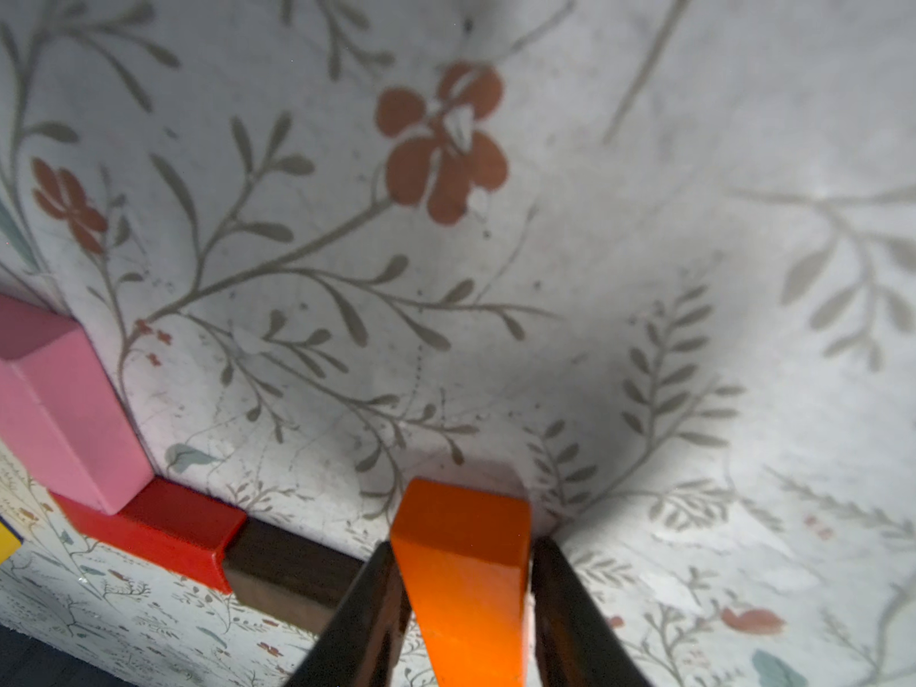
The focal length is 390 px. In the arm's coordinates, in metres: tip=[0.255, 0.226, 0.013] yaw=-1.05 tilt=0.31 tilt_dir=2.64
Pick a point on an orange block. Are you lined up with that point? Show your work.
Orange block: pixel (465, 594)
Where the gripper would land: (477, 556)
Offset right in the picture: about 0.000 m
Offset up in the picture: about 0.000 m
Picture right, in the arm's axes = (cos(yaw), sin(yaw)) = (cos(-1.05), sin(-1.05)) = (0.498, -0.867)
Picture up, in the arm's axes = (-sin(yaw), cos(yaw)) = (0.867, 0.498)
Move = offset right * picture right + offset up * picture up = 0.000 * (0.498, -0.867) + 0.000 * (0.867, 0.498) = (0.000, 0.000) m
Target = tip + move = (0.255, 0.226) + (0.000, 0.000) = (0.255, 0.226) m
Distance to move = sqrt(0.000^2 + 0.000^2) = 0.000 m
Lined up (within 0.02 m)? 0.000 < 0.02, so yes
